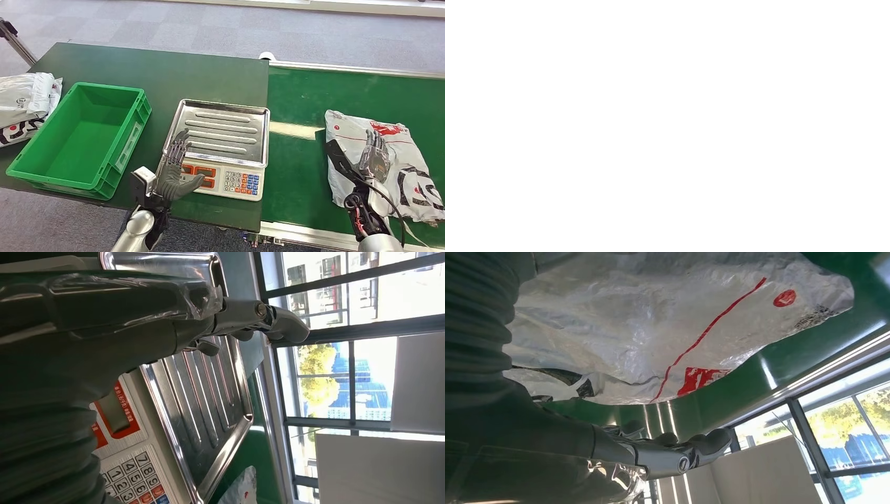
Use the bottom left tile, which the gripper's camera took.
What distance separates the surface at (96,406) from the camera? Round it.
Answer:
Approximately 0.22 m.
